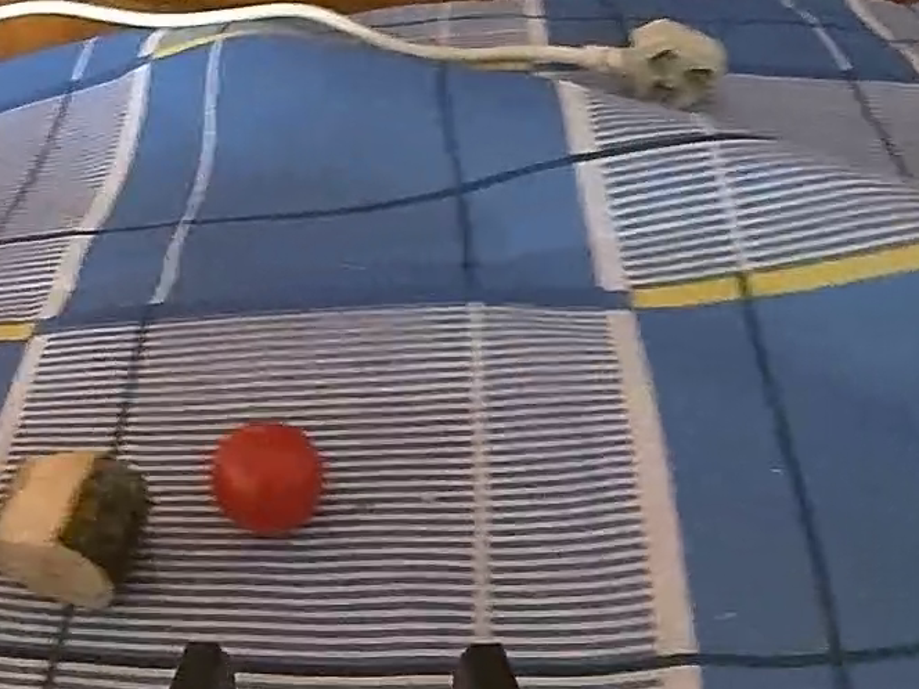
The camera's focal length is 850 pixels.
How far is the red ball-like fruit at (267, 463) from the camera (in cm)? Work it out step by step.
True size ≈ 2.5 cm
Edges: (267, 421), (267, 537)
Size in the image = 537 - 421 = 116 px
Distance = focal length · true size / size in the image = 850 · 2.5 / 116 = 18.3 cm
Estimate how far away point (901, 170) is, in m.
0.241
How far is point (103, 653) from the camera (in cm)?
17.8
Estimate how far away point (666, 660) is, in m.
0.155
